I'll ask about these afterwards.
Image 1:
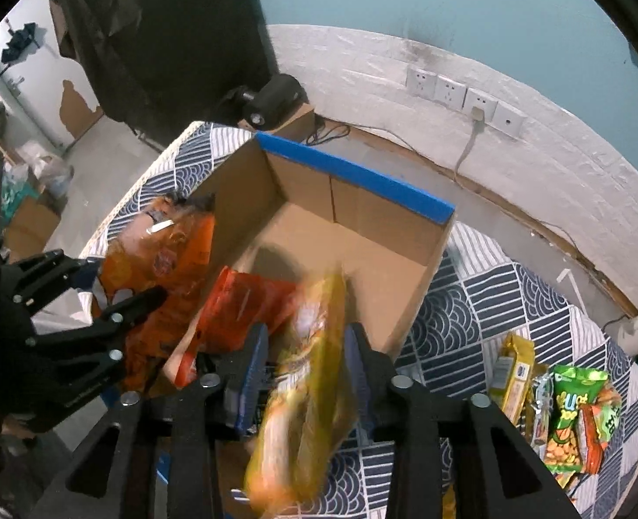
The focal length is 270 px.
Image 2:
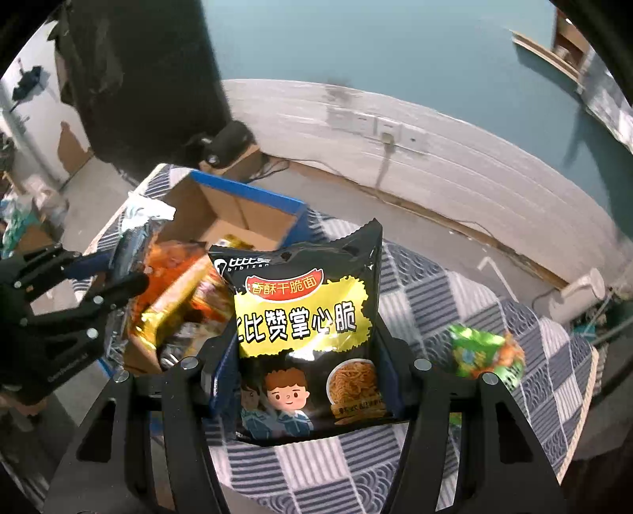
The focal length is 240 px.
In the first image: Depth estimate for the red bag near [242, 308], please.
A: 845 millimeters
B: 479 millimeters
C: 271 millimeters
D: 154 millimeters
C
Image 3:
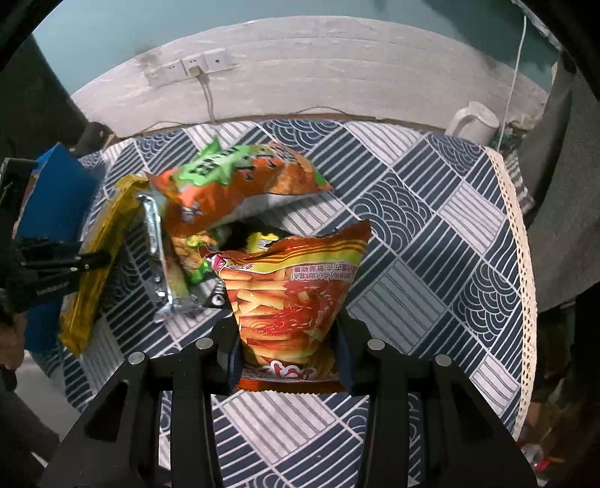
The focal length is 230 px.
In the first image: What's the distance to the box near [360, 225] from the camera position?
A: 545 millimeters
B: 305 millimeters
B
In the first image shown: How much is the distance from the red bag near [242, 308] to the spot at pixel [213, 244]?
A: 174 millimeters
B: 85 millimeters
B
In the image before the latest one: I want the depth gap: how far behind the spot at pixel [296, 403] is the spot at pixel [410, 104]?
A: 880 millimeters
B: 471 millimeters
B
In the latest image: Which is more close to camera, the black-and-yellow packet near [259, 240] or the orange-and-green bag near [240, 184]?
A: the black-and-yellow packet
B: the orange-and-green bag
B
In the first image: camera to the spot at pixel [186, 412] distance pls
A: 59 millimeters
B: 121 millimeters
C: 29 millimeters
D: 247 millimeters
A
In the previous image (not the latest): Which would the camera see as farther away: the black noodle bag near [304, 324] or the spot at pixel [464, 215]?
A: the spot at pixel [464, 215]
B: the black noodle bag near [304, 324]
A
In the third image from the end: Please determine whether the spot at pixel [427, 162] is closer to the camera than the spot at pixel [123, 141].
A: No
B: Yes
B
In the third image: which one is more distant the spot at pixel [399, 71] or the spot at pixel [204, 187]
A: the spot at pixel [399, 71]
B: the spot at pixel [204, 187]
A
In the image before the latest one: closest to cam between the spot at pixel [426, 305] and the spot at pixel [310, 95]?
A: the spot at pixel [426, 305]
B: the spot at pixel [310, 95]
A
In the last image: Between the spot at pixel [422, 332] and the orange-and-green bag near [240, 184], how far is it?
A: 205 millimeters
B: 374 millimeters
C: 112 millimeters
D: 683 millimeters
A
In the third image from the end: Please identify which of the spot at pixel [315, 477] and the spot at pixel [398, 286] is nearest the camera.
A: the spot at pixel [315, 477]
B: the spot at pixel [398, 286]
A
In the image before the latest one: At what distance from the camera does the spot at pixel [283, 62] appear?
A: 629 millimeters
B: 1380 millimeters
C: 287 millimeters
A
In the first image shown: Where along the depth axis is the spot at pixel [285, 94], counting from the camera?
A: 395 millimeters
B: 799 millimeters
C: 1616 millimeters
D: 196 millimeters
B
